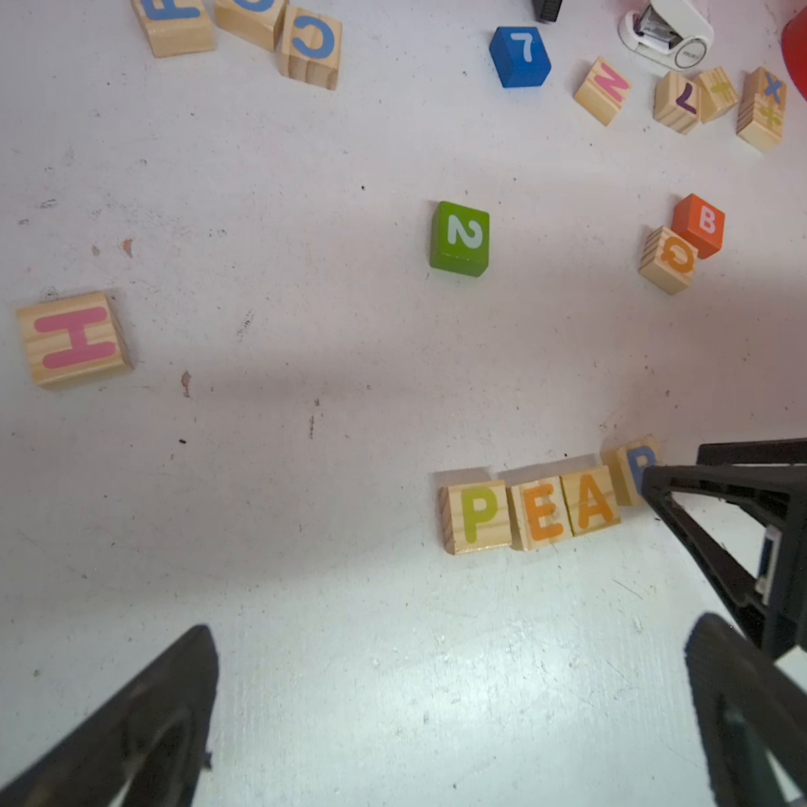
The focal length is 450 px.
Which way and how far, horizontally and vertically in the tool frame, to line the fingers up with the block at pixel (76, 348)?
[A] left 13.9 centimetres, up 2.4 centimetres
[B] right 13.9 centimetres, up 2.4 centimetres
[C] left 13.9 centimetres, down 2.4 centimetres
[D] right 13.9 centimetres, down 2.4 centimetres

[A]

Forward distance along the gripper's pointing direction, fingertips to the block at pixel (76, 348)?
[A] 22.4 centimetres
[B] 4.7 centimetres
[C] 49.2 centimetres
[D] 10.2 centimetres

[D]

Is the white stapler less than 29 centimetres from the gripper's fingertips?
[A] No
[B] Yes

[A]

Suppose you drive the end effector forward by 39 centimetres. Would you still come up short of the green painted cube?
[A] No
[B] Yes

[A]

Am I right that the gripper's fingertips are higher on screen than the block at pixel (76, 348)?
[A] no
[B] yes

[A]

